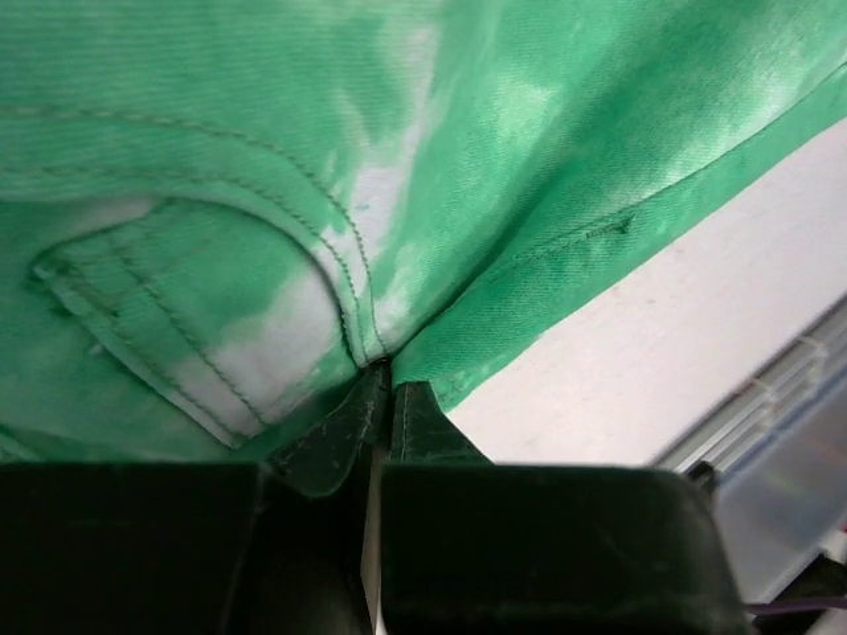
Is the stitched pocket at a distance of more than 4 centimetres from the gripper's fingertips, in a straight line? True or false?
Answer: true
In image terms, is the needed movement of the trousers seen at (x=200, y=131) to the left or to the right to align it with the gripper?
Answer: right
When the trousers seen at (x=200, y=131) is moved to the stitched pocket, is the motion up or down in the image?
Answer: down
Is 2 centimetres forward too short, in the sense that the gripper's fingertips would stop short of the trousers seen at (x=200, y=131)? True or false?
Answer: false
